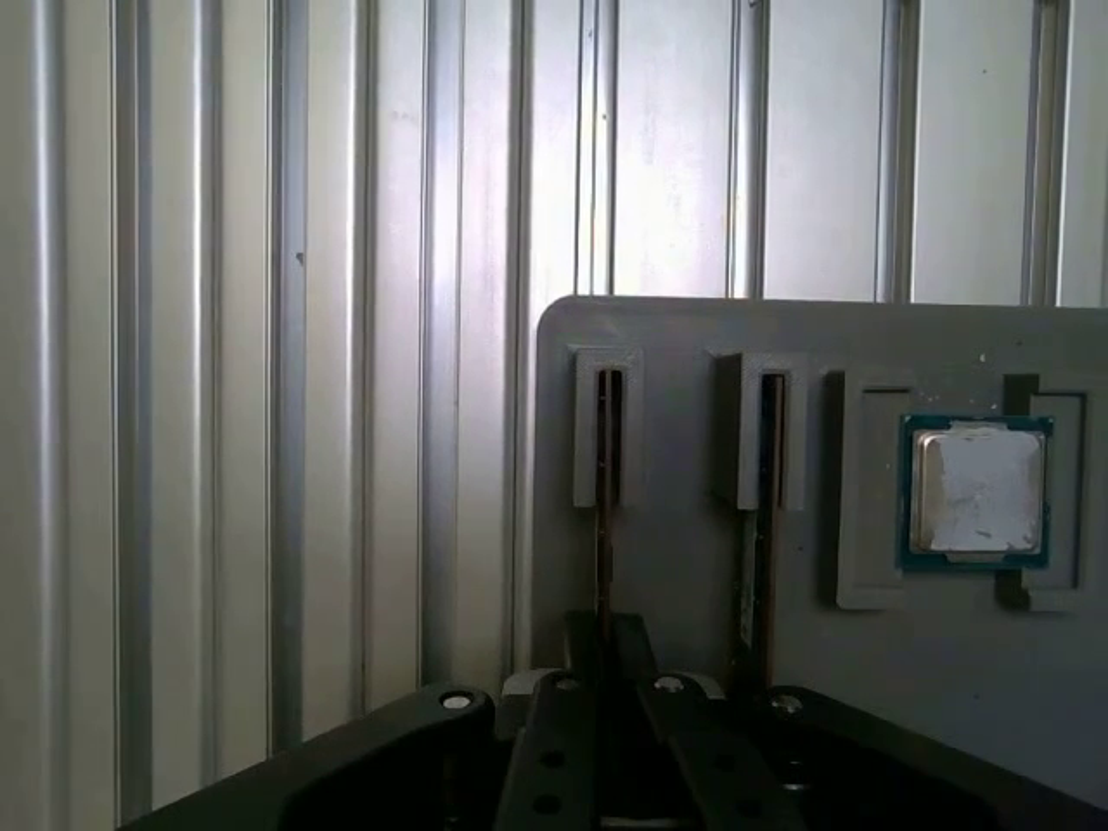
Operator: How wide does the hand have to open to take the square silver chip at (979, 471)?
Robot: 3.2 centimetres
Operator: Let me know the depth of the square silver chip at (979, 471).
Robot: 15.9 centimetres
